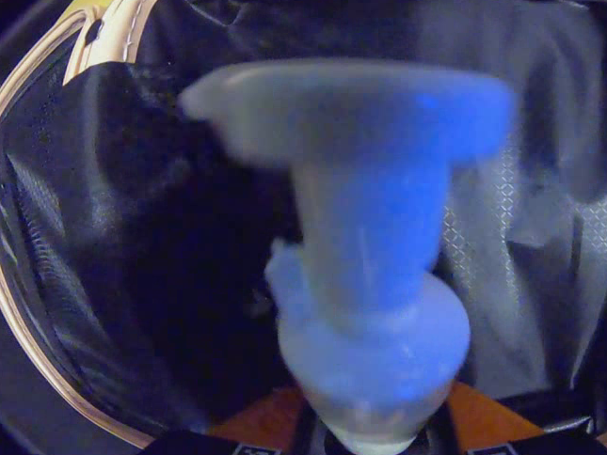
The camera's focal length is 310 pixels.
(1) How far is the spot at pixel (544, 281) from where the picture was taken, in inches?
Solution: 4.0 inches
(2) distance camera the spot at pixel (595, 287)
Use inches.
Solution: 3.6 inches
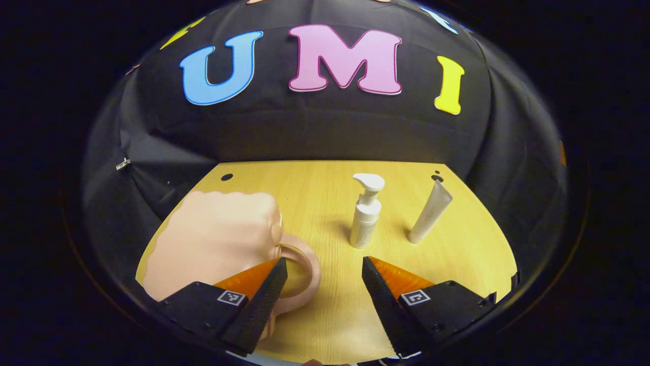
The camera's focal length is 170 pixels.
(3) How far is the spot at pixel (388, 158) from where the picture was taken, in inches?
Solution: 24.4 inches
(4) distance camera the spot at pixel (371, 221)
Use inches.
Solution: 10.1 inches
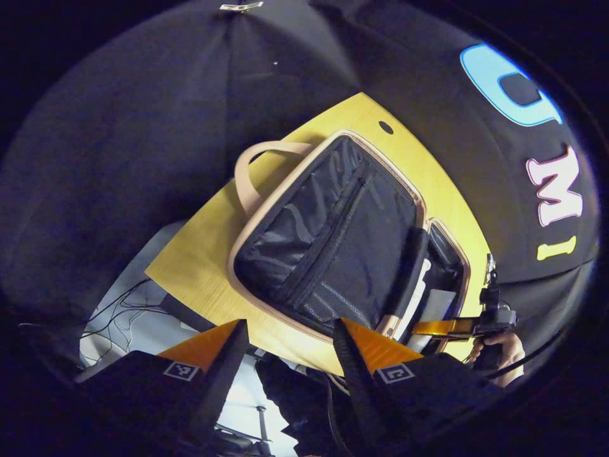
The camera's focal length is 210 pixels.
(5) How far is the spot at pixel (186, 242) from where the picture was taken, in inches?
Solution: 9.2 inches
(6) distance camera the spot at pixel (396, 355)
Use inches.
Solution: 3.2 inches
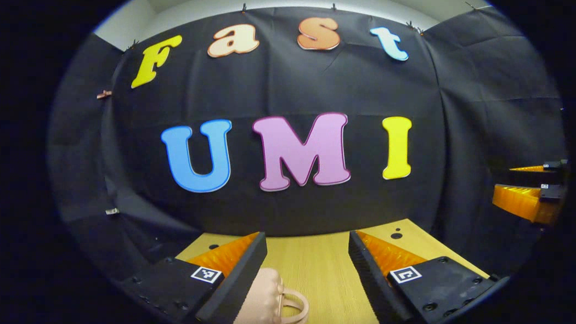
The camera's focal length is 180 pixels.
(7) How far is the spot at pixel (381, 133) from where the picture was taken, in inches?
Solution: 25.9 inches
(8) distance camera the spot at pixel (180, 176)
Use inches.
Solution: 26.7 inches
